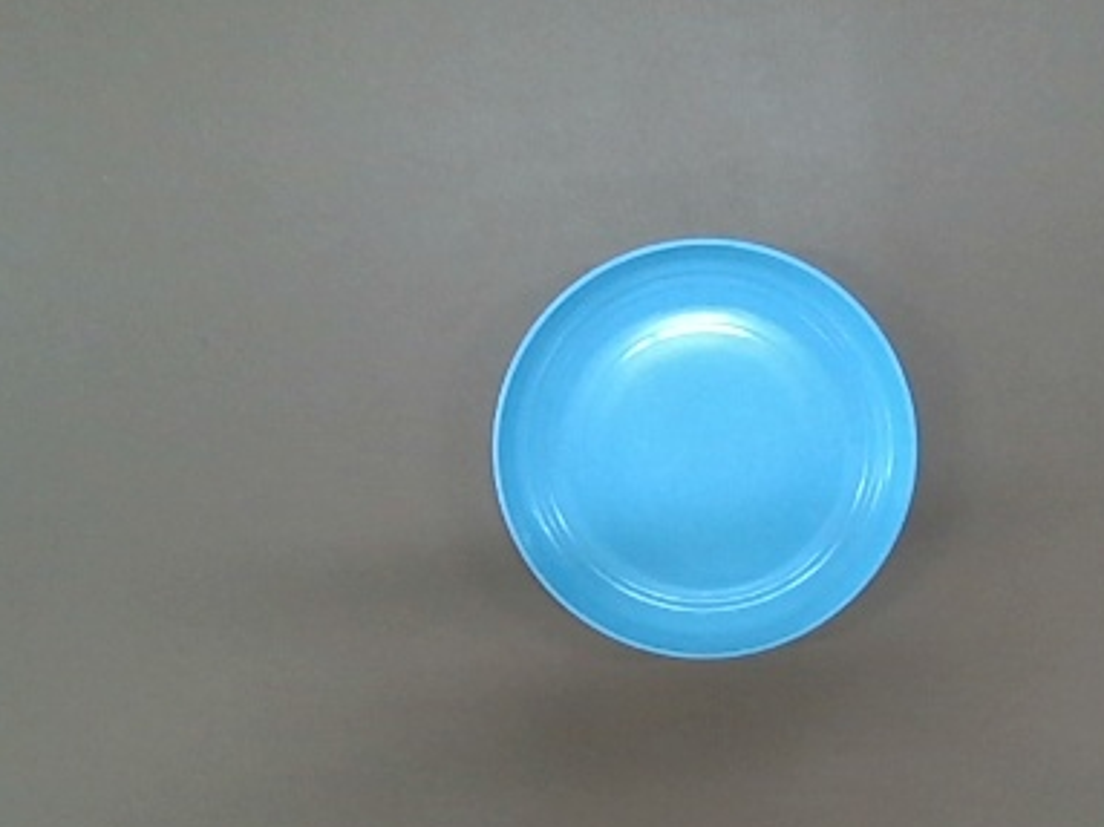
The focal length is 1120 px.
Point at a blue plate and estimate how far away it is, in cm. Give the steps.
Pixel: (704, 410)
Edges: (494, 448), (915, 448)
Size in the image = 915 - 494 = 421 px
Physical size ≈ 19.7 cm
Distance = focal length * physical size / size in the image = 1120 * 19.7 / 421 = 52.4 cm
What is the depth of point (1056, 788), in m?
0.578
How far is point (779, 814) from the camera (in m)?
0.578
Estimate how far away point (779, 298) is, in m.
0.524
